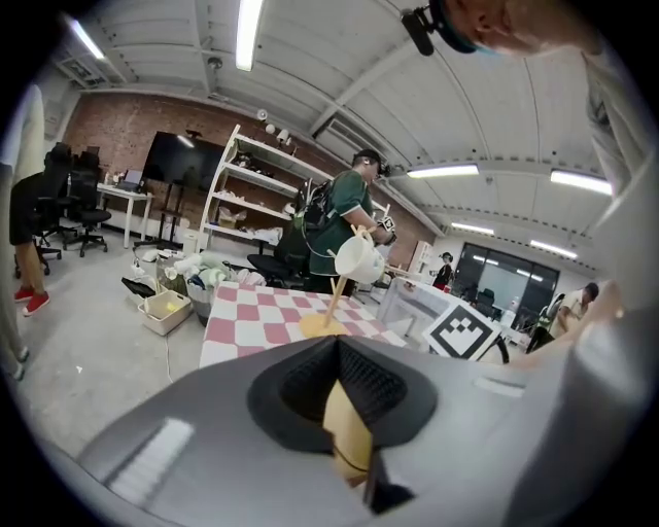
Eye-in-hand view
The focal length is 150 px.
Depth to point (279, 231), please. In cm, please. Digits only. 230.0
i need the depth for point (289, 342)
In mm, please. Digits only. 359
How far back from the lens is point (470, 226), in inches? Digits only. 130.8
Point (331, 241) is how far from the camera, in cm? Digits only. 94.2
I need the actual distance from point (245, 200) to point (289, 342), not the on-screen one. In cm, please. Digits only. 265.3
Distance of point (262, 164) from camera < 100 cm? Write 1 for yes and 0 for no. 0
